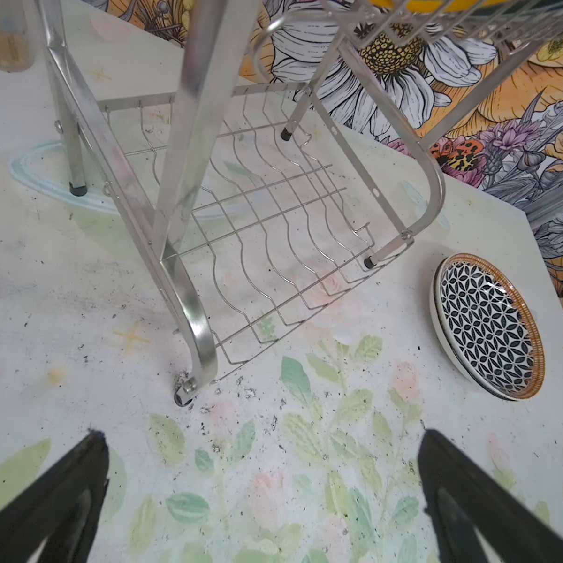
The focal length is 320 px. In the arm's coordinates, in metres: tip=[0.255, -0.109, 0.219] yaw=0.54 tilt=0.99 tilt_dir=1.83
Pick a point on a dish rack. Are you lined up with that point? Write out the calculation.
Dish rack: at (250, 243)
Going straight down, the gripper lands at: (172, 445)
Gap right in the picture: about 0.067 m
Gap up in the picture: about 0.208 m
Picture right, in the arm's axes = (cos(yaw), sin(yaw)) = (cos(0.54), sin(0.54)) = (0.858, 0.514)
Picture up, in the arm's axes = (-sin(yaw), cos(yaw)) = (-0.514, 0.858)
Move = gap right * picture right + gap up * picture up = 0.067 * (0.858, 0.514) + 0.208 * (-0.514, 0.858) = (-0.049, 0.213) m
New position = tip + move = (0.255, -0.109) + (-0.049, 0.213) = (0.206, 0.104) m
Length of the move = sqrt((-0.049)^2 + 0.213^2) = 0.219 m
Lined up (within 0.02 m)? 0.219 >= 0.02, so no
